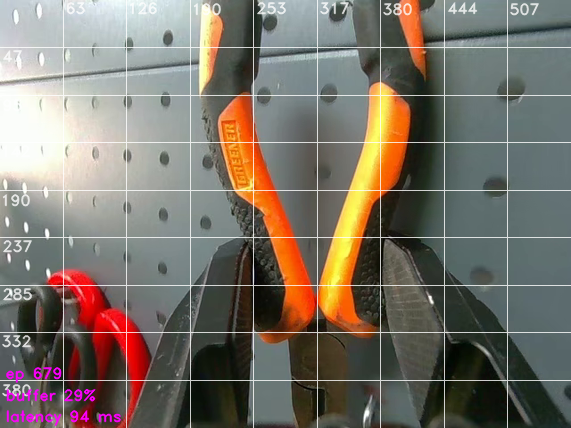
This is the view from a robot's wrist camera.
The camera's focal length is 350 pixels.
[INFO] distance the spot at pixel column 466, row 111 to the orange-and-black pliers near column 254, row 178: 6.3 cm.
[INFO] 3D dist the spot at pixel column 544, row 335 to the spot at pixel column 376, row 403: 5.5 cm.
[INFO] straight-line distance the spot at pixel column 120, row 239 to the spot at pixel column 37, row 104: 9.6 cm.
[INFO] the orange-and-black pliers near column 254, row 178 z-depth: 8.0 cm.
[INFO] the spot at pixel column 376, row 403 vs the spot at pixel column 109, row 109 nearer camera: The spot at pixel column 376, row 403.
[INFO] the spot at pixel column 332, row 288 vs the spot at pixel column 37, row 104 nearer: The spot at pixel column 332, row 288.
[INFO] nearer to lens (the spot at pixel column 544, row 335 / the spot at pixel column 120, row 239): The spot at pixel column 544, row 335.
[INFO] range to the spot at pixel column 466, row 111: 9.6 cm.
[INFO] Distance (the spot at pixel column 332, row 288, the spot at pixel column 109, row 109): 13.9 cm.
